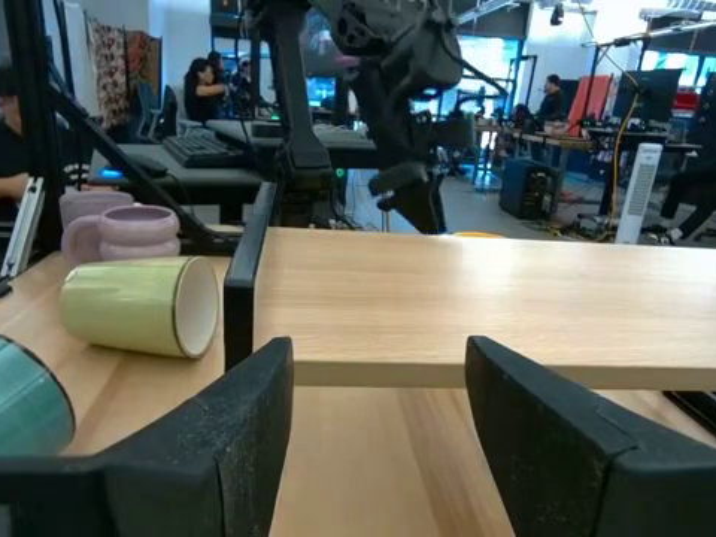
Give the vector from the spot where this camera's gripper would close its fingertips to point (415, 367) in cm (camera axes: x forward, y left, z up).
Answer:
(9.6, -1.8, -2.3)

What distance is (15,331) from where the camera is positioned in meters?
0.472

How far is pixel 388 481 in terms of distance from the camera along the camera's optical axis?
330 millimetres

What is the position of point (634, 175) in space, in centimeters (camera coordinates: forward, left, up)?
(288.4, -162.2, 54.8)

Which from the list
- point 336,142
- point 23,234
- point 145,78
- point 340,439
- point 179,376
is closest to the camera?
point 340,439

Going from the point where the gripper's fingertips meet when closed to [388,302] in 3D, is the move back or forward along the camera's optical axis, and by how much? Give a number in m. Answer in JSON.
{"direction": "forward", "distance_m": 0.142}

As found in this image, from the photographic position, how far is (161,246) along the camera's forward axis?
0.546m

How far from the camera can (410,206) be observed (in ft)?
1.792

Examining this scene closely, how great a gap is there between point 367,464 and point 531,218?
3.685m

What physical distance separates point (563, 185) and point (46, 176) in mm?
3721

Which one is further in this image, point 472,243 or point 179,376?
point 179,376

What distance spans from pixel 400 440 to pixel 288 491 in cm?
9.6

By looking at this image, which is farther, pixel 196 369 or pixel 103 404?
pixel 196 369

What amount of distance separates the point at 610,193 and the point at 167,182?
3.228m

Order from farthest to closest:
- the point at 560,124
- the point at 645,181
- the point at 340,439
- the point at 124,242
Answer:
the point at 560,124 → the point at 645,181 → the point at 124,242 → the point at 340,439

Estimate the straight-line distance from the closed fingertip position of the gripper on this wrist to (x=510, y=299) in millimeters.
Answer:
179

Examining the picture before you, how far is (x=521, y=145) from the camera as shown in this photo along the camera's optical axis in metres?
4.191

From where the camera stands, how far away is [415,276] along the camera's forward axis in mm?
290

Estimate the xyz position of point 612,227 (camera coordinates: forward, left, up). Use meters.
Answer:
(3.377, -1.746, 0.282)

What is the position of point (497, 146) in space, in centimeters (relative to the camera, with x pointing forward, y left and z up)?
(438.9, -124.8, 109.1)

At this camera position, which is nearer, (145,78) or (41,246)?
(41,246)

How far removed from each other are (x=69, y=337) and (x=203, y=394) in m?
0.480

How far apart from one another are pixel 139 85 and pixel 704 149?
4529 millimetres

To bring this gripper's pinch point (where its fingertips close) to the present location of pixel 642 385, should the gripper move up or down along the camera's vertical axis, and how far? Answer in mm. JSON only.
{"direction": "down", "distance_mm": 34}

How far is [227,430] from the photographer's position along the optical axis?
0.064 meters

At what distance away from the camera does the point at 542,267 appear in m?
0.326

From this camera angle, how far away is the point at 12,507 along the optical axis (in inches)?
1.35
